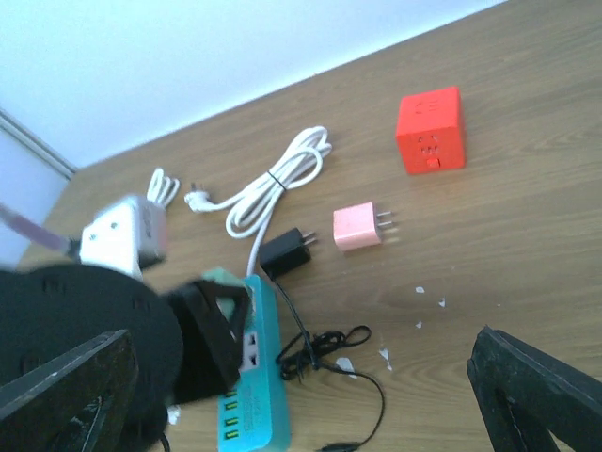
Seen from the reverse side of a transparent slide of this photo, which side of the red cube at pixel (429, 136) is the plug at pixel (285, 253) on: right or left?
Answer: right
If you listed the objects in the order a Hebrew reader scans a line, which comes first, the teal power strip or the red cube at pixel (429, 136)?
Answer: the red cube
